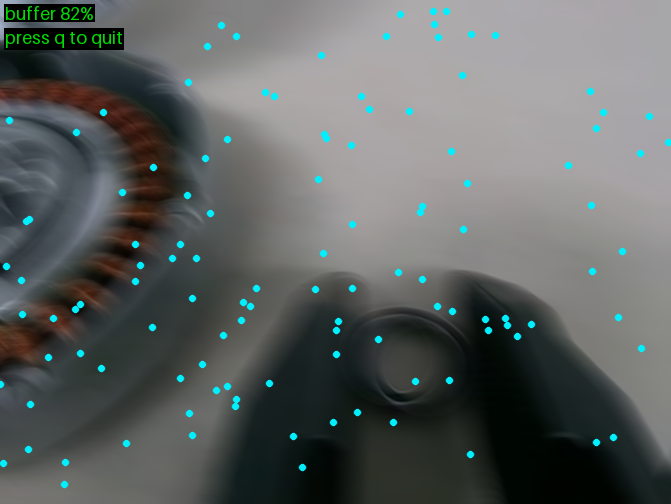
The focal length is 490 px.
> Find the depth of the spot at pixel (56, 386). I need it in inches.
2.9 in
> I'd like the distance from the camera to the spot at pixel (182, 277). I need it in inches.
3.5 in
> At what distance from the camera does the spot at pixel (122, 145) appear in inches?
4.2 in
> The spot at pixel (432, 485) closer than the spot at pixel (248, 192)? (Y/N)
Y
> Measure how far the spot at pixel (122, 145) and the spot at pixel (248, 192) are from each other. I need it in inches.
1.2 in
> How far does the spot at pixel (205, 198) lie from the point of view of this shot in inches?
3.6 in
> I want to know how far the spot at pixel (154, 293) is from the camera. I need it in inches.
3.2 in
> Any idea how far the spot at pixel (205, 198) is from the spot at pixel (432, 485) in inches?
2.5 in
